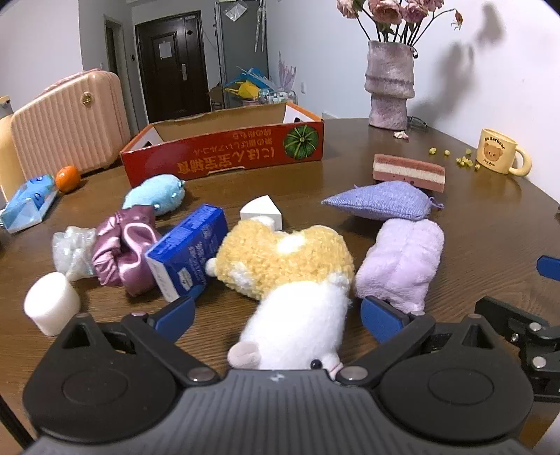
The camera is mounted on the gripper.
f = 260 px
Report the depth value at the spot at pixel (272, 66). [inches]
It's roughly 95.5in from the lens.

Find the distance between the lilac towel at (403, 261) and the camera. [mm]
Somewhere near 157mm.

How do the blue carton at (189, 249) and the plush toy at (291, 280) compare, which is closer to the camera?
Looks like the plush toy.

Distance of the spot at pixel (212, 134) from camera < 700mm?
yes

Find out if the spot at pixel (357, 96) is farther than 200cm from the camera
no

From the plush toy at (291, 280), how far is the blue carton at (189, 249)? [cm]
Estimated: 8.0cm.

